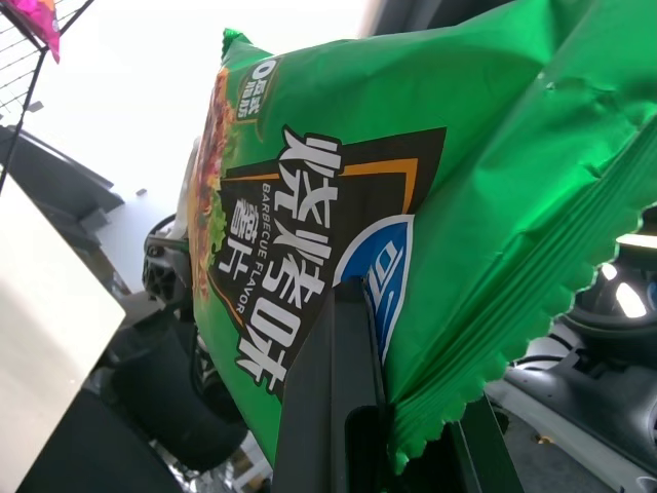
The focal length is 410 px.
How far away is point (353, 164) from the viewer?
9.6 cm

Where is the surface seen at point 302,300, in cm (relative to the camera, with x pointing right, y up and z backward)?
(-0.7, -1.4, -11.1)

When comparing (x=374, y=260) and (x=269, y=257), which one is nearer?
(x=374, y=260)

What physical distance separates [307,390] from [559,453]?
0.223 meters

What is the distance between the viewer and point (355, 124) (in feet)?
0.313

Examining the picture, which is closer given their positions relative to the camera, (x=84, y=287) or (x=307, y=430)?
(x=307, y=430)

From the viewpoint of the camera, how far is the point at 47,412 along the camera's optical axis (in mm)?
410

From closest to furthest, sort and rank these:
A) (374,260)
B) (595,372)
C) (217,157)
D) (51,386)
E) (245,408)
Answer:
(374,260)
(245,408)
(217,157)
(595,372)
(51,386)

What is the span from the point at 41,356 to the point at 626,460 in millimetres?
548

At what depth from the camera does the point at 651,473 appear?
0.637 feet

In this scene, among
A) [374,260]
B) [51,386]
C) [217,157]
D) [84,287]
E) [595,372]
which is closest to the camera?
[374,260]

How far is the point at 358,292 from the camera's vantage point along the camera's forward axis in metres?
0.084

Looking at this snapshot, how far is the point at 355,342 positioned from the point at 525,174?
37mm

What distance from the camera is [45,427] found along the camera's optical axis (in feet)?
1.293

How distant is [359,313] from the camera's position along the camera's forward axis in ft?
0.247

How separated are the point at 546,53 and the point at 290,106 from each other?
0.070 meters

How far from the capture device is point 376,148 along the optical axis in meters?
0.090

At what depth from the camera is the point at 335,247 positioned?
0.102 metres

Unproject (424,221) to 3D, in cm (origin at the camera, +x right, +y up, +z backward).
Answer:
(1.8, 0.5, -7.3)

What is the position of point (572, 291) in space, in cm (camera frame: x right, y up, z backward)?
(3.3, -0.6, -5.4)

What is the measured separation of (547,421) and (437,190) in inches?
9.26

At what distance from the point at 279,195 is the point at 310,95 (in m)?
0.030

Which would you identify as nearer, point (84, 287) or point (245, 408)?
point (245, 408)
